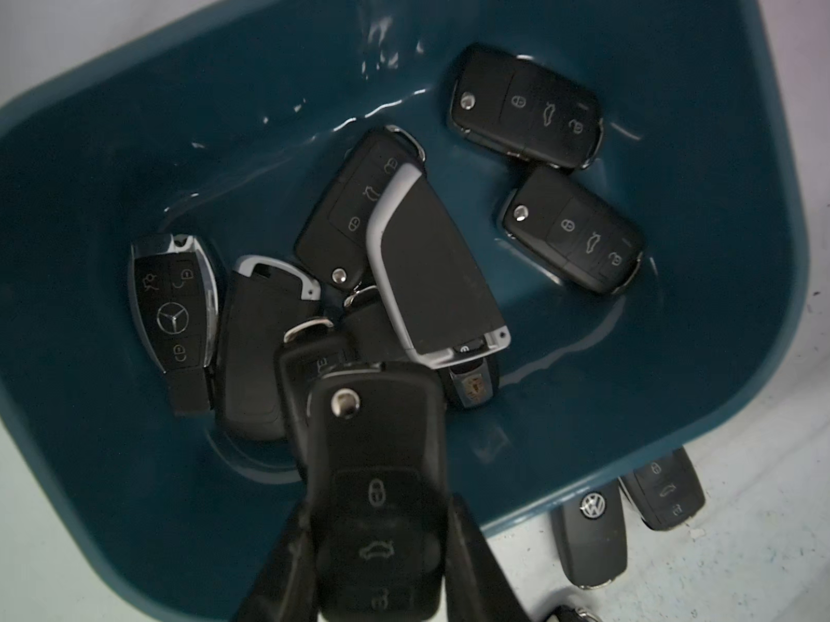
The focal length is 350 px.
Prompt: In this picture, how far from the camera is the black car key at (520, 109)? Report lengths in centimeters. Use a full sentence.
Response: The distance between the lens and the black car key at (520, 109) is 14.1cm.

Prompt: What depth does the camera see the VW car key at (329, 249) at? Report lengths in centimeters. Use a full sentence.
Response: Measured from the camera, the VW car key at (329, 249) is 14.2cm away.

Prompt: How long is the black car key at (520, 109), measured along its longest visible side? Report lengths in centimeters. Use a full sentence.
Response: In real life, the black car key at (520, 109) is about 6.7cm long.

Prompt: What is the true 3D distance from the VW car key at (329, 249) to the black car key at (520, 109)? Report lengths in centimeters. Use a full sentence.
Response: The distance of the VW car key at (329, 249) from the black car key at (520, 109) is about 9.3cm.

